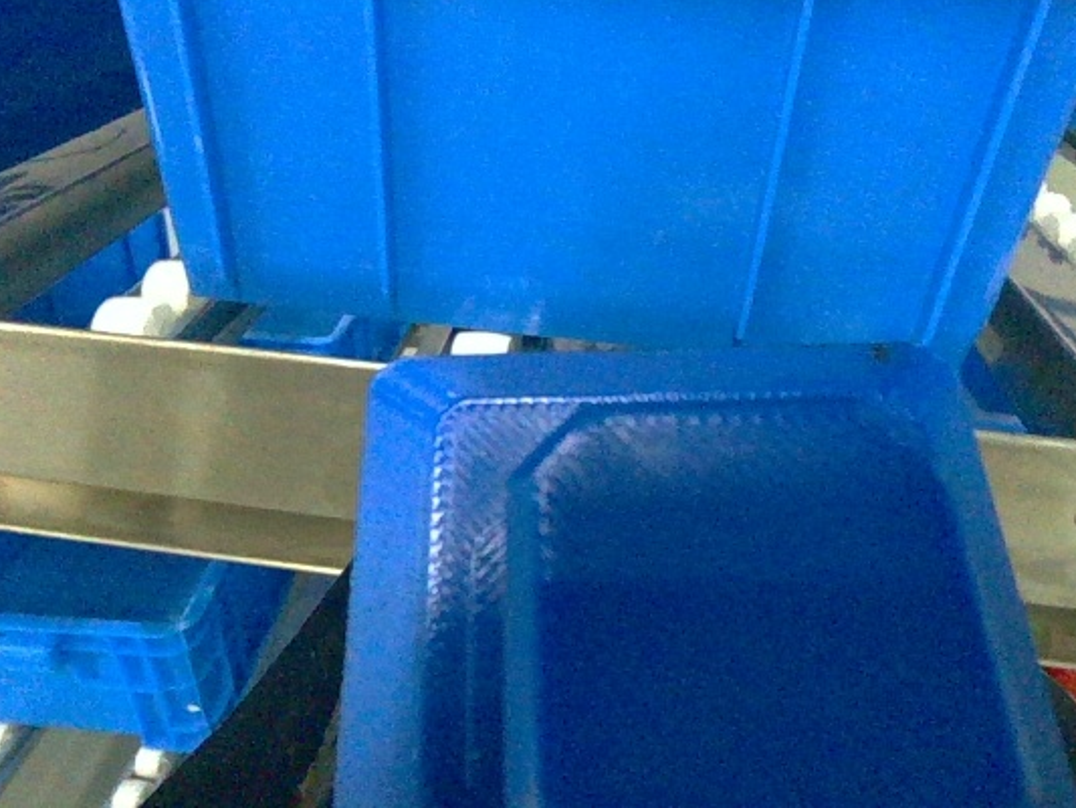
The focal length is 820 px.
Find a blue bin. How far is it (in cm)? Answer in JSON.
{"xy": [626, 91], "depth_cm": 25.4}
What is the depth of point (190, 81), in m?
0.268
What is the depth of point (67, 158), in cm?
39.1
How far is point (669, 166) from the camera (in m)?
0.266
